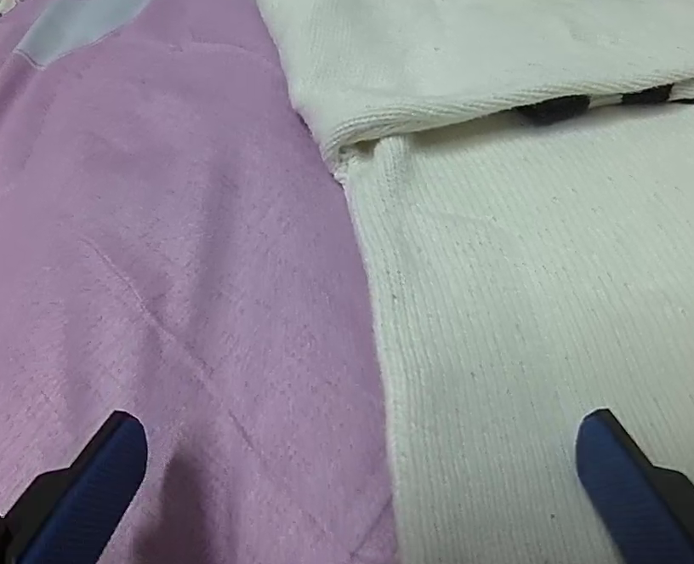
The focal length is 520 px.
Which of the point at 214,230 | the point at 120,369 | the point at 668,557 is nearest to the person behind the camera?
the point at 668,557

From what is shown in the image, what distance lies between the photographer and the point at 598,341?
0.384ft

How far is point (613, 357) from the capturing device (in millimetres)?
113

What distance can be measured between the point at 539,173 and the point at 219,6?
25.4 centimetres

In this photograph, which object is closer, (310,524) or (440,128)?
(310,524)

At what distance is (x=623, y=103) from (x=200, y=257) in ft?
0.535

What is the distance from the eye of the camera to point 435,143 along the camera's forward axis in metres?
0.174

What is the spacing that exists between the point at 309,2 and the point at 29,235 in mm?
164

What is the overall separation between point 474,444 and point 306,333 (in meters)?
0.053

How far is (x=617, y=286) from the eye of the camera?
0.125 meters

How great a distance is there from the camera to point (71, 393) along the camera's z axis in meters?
0.132

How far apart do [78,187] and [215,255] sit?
0.086 metres

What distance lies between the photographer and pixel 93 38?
1.109 ft

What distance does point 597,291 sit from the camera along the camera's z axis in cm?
12.6

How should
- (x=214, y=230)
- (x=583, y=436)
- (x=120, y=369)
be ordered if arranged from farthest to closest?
(x=214, y=230) > (x=120, y=369) > (x=583, y=436)

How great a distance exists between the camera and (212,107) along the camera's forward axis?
0.687 feet

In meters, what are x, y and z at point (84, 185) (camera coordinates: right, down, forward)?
(-0.109, -0.039, 0.195)

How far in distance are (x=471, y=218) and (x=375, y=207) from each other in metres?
0.029

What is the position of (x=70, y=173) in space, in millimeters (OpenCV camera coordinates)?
(-123, -48, 205)

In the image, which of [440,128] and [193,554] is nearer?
[193,554]

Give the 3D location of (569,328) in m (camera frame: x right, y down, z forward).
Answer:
(0.055, 0.012, 0.122)

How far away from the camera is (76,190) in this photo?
194 millimetres
